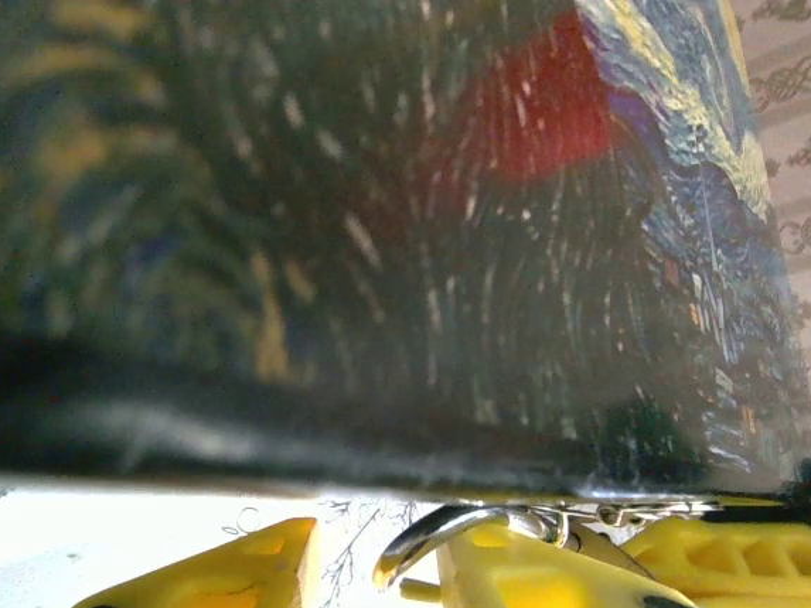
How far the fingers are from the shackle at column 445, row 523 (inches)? 0.6
